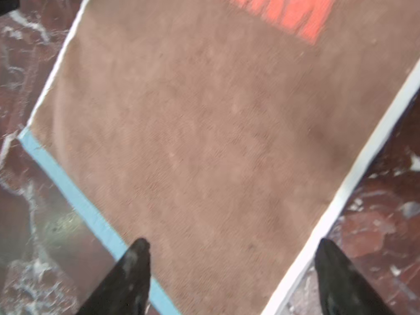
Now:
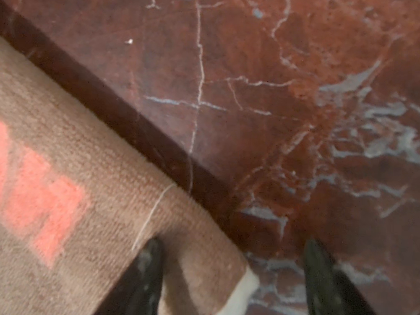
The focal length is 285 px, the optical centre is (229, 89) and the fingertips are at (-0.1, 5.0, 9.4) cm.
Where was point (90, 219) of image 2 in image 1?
out of view
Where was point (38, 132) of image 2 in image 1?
out of view
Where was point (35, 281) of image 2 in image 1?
[301, 57]
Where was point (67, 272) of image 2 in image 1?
[325, 40]
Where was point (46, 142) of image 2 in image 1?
out of view
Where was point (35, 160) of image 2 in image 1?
out of view
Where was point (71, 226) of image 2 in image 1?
[328, 8]
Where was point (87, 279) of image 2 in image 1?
[340, 40]
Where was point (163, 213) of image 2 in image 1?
out of view
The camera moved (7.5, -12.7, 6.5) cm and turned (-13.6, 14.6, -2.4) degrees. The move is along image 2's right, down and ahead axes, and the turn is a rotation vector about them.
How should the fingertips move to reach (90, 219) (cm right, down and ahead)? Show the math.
Same point in image 1: out of view, so can't triangulate
Depth: about 9.9 cm
Right of the camera: about -4.9 cm
Down from the camera: about 4.3 cm
Offset = (right, down, depth) - fingertips = (-4.9, 4.3, 9.9) - (-0.1, 5.0, 9.4) = (-4.8, -0.7, 0.5) cm
Is that point where the fingertips would close? maybe
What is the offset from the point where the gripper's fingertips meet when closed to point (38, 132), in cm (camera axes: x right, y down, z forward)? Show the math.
Same point in image 1: out of view, so can't triangulate
Depth: about 9.7 cm
Right of the camera = (x - centre x) * depth / focal length = (38 - 229) * 9.7 / 285 = -6.5 cm
Down from the camera = (y - centre y) * depth / focal length = (132 - 89) * 9.7 / 285 = 1.5 cm
Offset = (right, down, depth) - fingertips = (-6.5, 1.5, 9.7) - (-0.1, 5.0, 9.4) = (-6.4, -3.5, 0.3) cm
Is that point where the fingertips would close? no
